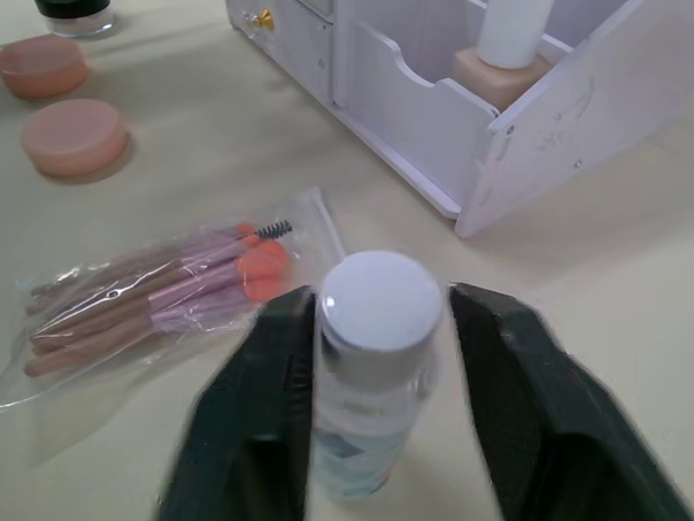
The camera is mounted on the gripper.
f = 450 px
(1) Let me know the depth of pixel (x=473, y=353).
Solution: 0.087 meters
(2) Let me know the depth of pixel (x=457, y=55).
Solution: 0.198 meters
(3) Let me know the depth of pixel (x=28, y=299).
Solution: 0.197 meters
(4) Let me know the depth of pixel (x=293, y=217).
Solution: 0.234 meters
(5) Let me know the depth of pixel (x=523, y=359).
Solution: 0.067 meters
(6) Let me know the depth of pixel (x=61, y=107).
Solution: 0.264 meters
